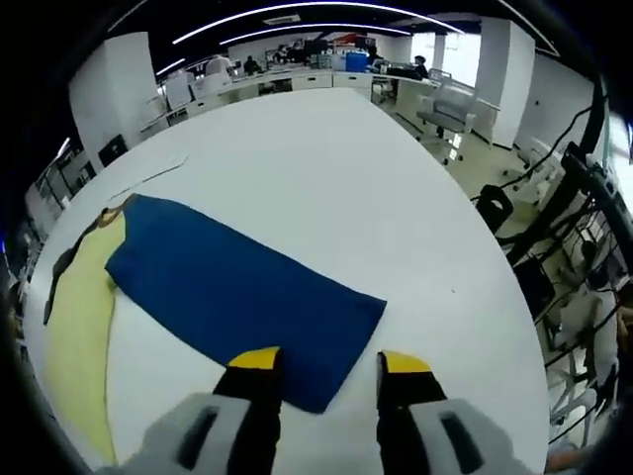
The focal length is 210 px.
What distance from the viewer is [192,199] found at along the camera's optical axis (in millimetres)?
239

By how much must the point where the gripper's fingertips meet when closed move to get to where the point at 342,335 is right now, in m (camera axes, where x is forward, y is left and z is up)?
(0.000, 0.001, 0.003)

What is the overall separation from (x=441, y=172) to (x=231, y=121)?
56.4 centimetres

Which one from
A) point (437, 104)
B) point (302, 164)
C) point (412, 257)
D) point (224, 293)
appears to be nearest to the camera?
point (224, 293)

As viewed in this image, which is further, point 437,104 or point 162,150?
point 437,104

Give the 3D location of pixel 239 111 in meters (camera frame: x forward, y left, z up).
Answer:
(0.547, 0.299, 0.494)

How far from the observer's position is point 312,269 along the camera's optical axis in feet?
0.519

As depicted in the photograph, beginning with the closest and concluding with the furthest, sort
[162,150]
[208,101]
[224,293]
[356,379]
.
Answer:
[356,379]
[224,293]
[162,150]
[208,101]

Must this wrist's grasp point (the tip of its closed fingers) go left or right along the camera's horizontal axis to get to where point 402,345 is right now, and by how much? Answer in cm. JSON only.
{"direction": "right", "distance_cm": 4.1}

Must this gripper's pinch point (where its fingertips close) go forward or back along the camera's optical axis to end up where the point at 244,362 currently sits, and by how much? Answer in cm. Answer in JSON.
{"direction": "back", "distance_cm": 4.0}

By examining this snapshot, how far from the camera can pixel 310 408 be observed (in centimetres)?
10.3

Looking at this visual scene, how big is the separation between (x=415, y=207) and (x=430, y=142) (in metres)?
2.266

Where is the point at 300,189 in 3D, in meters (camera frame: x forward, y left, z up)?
(0.232, 0.031, 0.075)

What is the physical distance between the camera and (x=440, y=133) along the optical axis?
1.623 m

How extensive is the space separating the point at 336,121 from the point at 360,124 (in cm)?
5.3

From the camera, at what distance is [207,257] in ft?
0.543

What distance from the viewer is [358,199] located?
21.7 centimetres

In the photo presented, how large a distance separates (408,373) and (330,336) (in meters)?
0.059

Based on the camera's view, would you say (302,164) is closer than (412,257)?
No

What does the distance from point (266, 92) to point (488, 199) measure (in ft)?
14.257

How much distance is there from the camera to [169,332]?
0.432ft

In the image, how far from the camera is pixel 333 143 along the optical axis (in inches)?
12.08

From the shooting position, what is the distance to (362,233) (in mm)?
188

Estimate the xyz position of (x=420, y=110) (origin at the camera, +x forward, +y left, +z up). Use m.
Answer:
(1.689, -1.020, 1.565)

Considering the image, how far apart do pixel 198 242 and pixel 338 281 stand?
0.139m

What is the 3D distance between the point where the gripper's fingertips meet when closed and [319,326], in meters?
0.018

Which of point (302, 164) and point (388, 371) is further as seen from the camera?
point (302, 164)
